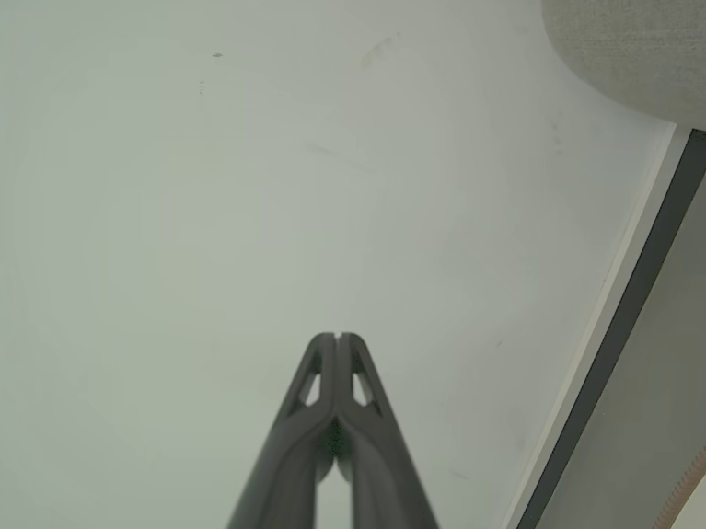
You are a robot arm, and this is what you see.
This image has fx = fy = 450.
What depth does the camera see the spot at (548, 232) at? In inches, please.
23.5 inches
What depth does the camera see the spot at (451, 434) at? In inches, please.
28.1 inches
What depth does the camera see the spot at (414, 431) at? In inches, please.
27.7 inches
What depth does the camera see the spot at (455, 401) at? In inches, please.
27.1 inches
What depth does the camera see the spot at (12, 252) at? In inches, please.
21.2 inches
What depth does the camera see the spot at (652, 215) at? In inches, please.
23.2 inches
